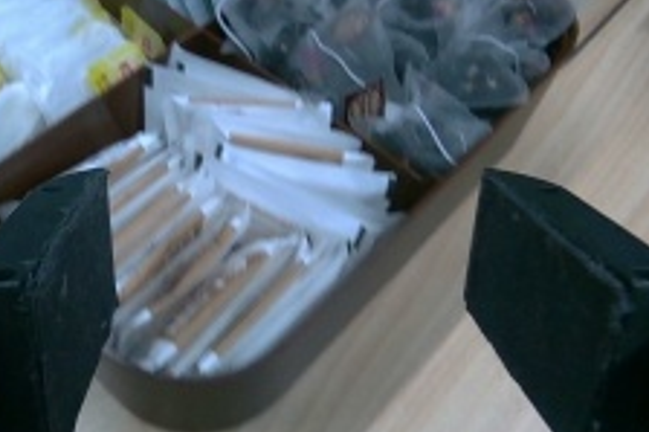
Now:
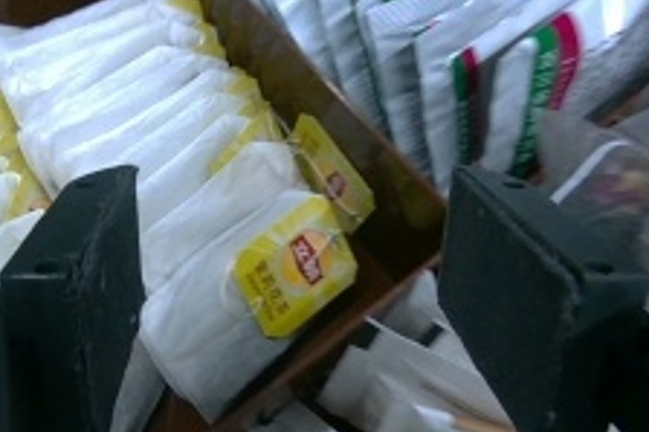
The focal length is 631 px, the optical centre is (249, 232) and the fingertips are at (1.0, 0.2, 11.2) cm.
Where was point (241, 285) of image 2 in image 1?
[93, 84]
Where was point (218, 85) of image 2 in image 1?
out of view
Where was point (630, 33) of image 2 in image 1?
out of view
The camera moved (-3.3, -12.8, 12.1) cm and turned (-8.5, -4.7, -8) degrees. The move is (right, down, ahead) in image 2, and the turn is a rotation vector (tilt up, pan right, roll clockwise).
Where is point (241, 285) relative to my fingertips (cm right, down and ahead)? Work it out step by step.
Same point in image 1: (93, 84)
Lens distortion: small
Without the rotation = (93, 84) rotated by (8.5, 4.7, 8) degrees = (170, -33)
Shift in y = -33 - 285 = -318 px
Pixels from centre = -33 - 232 = -265 px
Depth = (focal length * move down - pixels from centre * move ahead) / shift = (631 * (-12.8) - (-265) * 12.1) / (-318) = (-8076.8 - (-3206.5)) / (-318) = -4870.3 / (-318) = 15.3 cm
Right of the camera = (x - centre x) * depth / focal length = (241 - 249) * 15.3 / 631 = -0.2 cm
Down from the camera = (y - centre y) * depth / focal length = (285 - 232) * 15.3 / 631 = 1.3 cm
From the fingertips = (right, down, depth) - fingertips = (-0.2, 1.3, 15.3) - (1.0, 0.2, 11.2) = (-1.2, 1.1, 4.1) cm
Between the fingers? no
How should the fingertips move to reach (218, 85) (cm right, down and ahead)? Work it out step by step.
Same point in image 1: out of view, so can't triangulate
Depth ~ 17.1 cm
Right of the camera = (x - centre x) * depth / focal length = (218 - 249) * 17.1 / 631 = -0.8 cm
Down from the camera = (y - centre y) * depth / focal length = (85 - 232) * 17.1 / 631 = -4.0 cm
From the fingertips = (right, down, depth) - fingertips = (-0.8, -4.0, 17.1) - (1.0, 0.2, 11.2) = (-1.8, -4.2, 5.9) cm
Between the fingers? no
